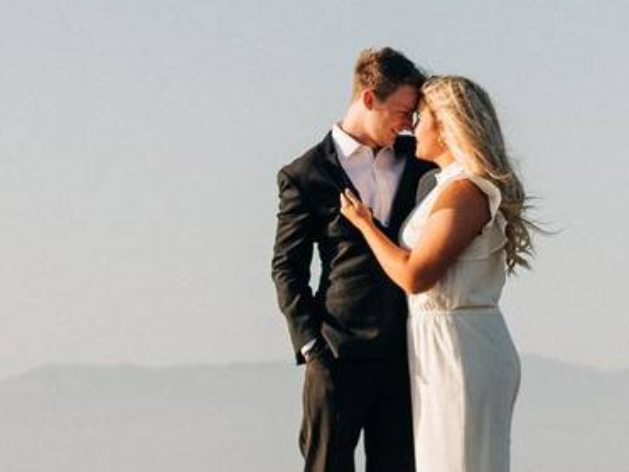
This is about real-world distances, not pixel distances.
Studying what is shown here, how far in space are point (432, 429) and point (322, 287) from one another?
1.14 metres

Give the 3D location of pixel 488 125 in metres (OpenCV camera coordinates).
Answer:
(0.96, -0.61, 8.94)

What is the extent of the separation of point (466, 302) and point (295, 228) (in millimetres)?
1174

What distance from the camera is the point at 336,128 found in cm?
970

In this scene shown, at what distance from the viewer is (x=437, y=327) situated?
9.10 metres

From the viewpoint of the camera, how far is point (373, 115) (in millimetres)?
9404

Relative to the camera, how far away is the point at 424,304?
30.0ft

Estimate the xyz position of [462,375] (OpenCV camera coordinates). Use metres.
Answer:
(0.83, 0.78, 8.98)

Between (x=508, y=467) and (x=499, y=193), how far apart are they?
156cm

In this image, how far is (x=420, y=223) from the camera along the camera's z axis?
911 cm

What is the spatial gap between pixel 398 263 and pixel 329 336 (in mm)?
661

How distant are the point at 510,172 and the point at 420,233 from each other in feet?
1.97

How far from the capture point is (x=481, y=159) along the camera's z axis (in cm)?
887

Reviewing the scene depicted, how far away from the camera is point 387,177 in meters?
9.60

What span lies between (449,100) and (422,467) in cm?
209

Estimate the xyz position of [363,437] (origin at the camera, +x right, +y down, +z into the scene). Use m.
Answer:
(0.30, 1.24, 9.86)

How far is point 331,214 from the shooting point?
9607mm

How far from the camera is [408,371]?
953 centimetres
